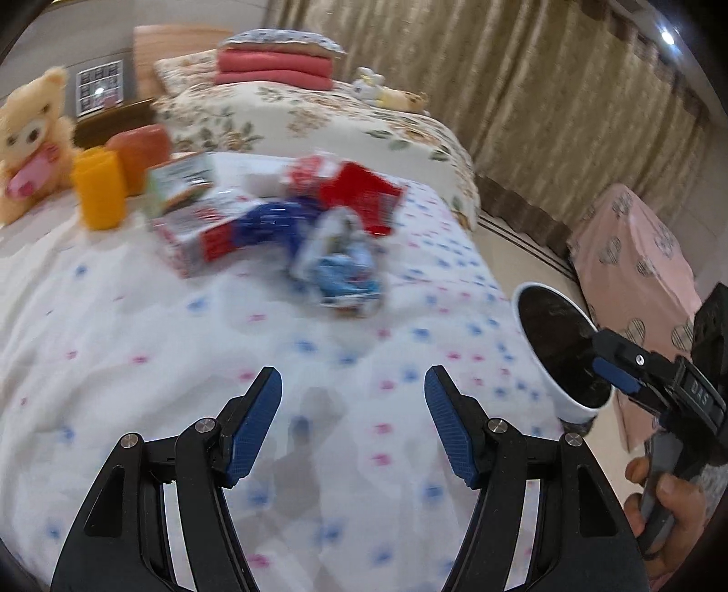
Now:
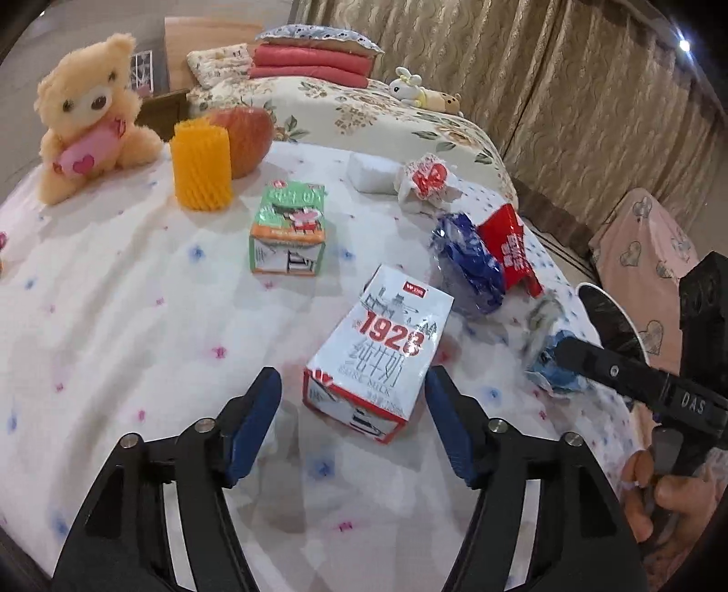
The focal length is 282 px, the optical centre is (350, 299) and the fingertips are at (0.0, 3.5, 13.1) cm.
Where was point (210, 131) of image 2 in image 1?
[104, 157]
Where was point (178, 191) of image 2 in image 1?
[82, 213]
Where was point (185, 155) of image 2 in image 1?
[81, 183]
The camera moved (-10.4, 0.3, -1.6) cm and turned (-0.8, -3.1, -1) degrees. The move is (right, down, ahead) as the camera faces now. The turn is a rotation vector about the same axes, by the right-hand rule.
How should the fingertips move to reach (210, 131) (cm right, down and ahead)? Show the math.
Match in image 1: (104, 157)
Lens distortion: too large to triangulate
Depth by eye ≈ 18.0 cm
Right of the camera ≈ -11.5 cm
Down from the camera ≈ -13.7 cm
From the fingertips = (right, down, depth) - fingertips = (-11.5, -13.7, 18.0) - (0.0, 3.5, 13.1) = (-11.5, -17.2, 4.9) cm
Between the fingers? no
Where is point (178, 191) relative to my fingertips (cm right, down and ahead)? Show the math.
Match in image 1: (82, 213)
Lens distortion: too large to triangulate
Depth by eye ≈ 19.9 cm
Right of the camera ≈ -15.1 cm
Down from the camera ≈ -9.5 cm
From the fingertips = (right, down, depth) - fingertips = (-15.1, -9.5, 19.9) - (0.0, 3.5, 13.1) = (-15.1, -13.0, 6.8) cm
Between the fingers? no
